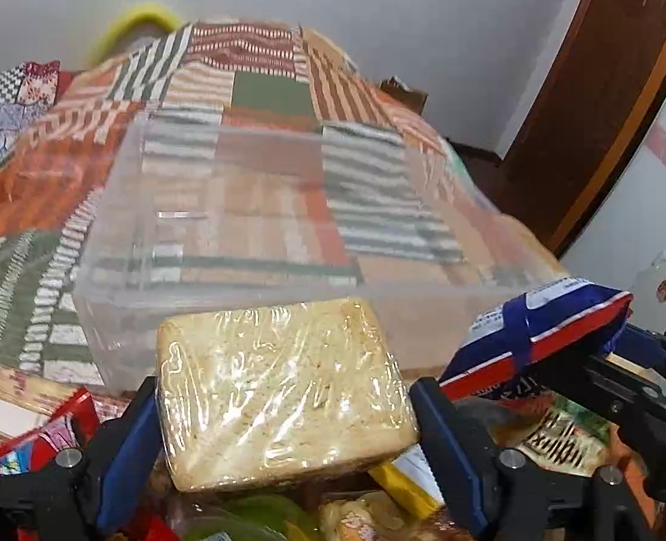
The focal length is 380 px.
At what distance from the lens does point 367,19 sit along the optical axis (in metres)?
1.400

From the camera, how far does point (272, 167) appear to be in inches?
14.58

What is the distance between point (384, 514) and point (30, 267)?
25.0 centimetres

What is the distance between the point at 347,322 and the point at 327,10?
164.2 centimetres

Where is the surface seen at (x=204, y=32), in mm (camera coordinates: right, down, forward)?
(-210, -417, 527)

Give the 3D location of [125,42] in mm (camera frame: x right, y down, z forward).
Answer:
(-773, -904, 1096)

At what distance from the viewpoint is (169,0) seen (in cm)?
106.0

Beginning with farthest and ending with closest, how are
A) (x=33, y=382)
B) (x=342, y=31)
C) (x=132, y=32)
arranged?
(x=342, y=31), (x=132, y=32), (x=33, y=382)

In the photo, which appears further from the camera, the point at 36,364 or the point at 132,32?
the point at 132,32

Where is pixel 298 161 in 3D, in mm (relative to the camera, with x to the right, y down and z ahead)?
(-34, -112, 372)

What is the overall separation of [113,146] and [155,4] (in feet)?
4.069

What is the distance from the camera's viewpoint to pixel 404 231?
34.2 cm

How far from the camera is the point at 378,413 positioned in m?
0.104

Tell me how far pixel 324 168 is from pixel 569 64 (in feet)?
7.153

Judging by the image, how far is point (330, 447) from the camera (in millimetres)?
95

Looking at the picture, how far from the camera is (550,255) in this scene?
44.1 cm

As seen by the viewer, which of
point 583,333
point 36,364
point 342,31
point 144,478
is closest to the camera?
point 144,478

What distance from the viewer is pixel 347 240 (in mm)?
302

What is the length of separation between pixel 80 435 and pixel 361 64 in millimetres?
1815

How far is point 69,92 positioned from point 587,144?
7.251 ft

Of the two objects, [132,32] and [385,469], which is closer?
[385,469]

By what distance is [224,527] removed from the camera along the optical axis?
0.293 ft
